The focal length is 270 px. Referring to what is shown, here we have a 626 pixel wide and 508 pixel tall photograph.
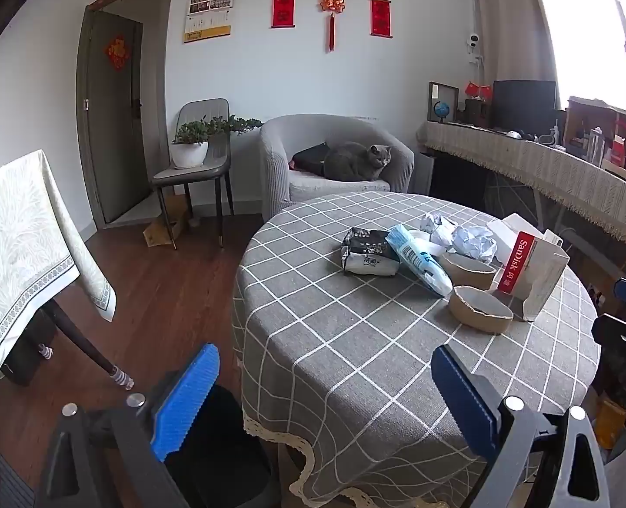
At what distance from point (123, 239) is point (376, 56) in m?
2.11

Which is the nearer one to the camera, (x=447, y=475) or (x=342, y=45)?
(x=447, y=475)

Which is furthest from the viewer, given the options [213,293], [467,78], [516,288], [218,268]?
[467,78]

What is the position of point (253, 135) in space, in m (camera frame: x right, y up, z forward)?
(-0.381, 0.753, 1.551)

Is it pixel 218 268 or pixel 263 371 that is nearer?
pixel 263 371

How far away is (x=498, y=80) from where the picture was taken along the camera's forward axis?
119.2cm

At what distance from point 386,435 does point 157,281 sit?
4.195ft

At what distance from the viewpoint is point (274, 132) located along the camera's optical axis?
118.1 cm

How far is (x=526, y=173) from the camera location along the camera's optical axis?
0.78m

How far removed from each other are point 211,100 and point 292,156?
0.66 m

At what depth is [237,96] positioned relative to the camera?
143.2cm

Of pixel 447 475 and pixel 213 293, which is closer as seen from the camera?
pixel 447 475

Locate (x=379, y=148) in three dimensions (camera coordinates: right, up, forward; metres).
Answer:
(0.293, 0.475, 1.106)

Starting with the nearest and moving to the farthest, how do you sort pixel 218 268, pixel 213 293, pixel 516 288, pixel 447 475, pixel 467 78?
1. pixel 447 475
2. pixel 516 288
3. pixel 213 293
4. pixel 218 268
5. pixel 467 78

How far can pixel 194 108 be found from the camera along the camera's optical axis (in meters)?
1.39

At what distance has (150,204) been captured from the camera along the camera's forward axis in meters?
2.15

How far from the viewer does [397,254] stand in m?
0.26

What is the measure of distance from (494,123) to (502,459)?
199.3cm

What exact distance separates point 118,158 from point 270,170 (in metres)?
1.94

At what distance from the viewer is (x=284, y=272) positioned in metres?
0.27

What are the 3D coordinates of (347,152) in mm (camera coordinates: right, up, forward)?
(155, 471, 1164)

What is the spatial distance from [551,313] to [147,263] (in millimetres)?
1598

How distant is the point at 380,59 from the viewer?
136.2 centimetres
